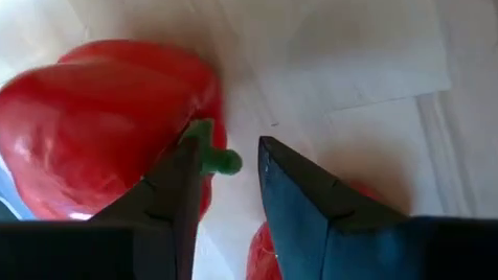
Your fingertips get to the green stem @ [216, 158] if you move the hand 0.6 cm to the left, 0.2 cm down and 0.0 cm forward.
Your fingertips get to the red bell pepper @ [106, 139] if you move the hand 3.8 cm to the left, 0.9 cm up and 0.7 cm back.
